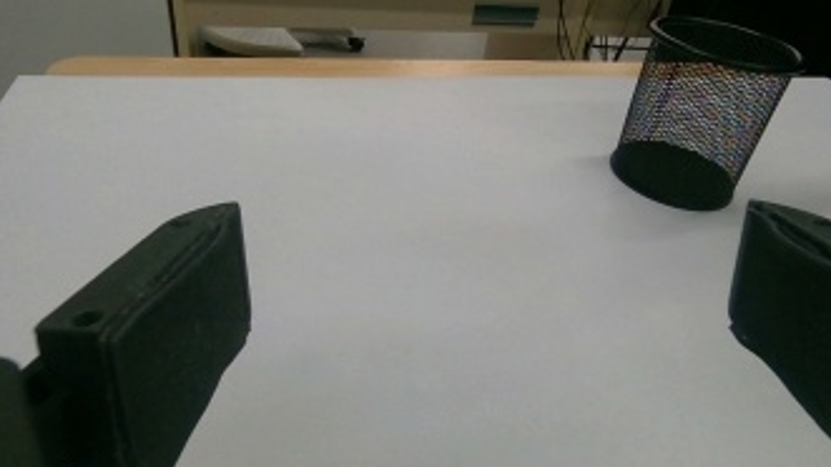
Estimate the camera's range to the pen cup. ~299 millimetres
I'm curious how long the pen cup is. ~127 millimetres
